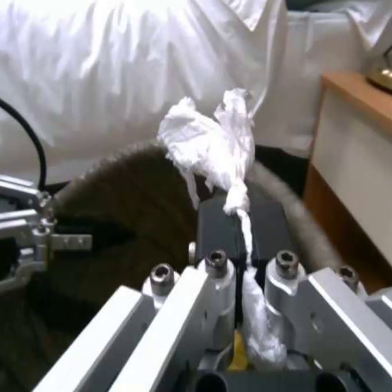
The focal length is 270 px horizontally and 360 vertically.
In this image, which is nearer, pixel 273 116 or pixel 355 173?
pixel 355 173

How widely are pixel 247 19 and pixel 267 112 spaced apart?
7.33 inches

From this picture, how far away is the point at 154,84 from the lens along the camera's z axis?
54.6 centimetres

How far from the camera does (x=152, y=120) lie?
1.858 ft

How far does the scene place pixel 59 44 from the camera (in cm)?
54.9

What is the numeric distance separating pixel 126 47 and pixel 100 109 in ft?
0.361

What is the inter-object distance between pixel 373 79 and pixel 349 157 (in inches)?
4.96

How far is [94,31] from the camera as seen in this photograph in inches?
21.37

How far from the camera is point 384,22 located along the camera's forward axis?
1.717 ft

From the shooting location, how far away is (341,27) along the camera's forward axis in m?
0.542

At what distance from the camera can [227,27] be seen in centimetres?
48.3

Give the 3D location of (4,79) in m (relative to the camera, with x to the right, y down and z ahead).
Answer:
(-0.410, -0.188, 0.586)

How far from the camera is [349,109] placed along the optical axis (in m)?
0.494

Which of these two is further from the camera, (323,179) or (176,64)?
(323,179)

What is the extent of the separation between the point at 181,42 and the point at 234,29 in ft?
0.366

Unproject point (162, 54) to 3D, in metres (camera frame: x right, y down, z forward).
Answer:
(-0.068, -0.215, 0.536)

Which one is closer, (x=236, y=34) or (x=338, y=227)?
(x=236, y=34)

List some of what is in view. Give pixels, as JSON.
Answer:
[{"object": "crumpled white tissue", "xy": [212, 142]}]
